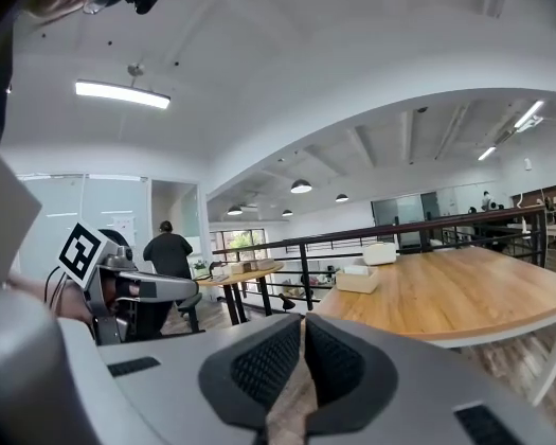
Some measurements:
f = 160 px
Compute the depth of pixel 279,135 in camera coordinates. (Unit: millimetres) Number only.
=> 2037
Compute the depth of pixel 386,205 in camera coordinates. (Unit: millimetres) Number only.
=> 5899
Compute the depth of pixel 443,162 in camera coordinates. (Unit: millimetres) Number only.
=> 3984
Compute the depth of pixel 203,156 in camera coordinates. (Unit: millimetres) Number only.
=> 3296
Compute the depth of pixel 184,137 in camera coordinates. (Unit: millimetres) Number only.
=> 3036
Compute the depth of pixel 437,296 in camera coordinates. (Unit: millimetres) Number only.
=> 351
